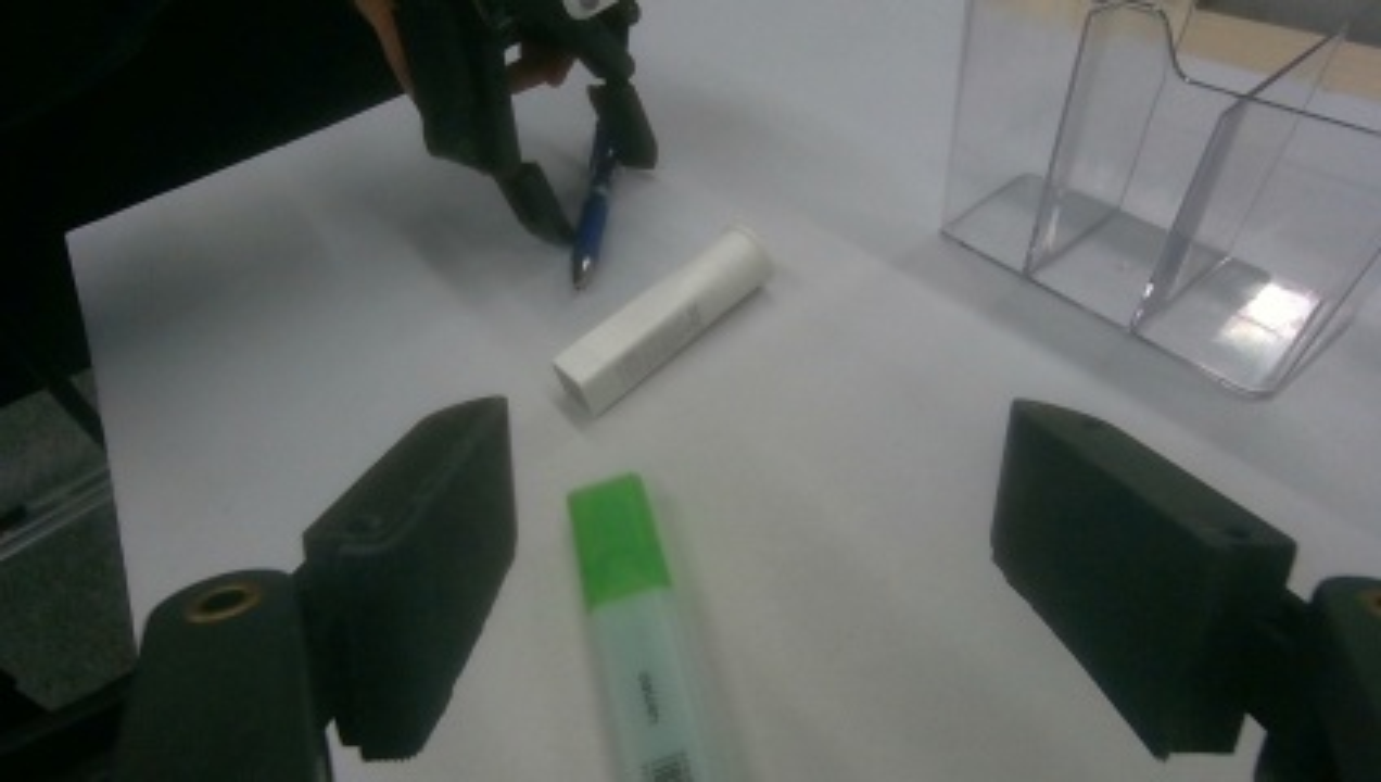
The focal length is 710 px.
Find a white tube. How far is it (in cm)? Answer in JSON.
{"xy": [659, 324], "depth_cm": 25.0}
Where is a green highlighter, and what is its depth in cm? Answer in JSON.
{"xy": [640, 620], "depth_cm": 18.3}
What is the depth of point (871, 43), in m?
0.404
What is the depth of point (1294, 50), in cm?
20.3
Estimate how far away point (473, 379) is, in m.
0.273
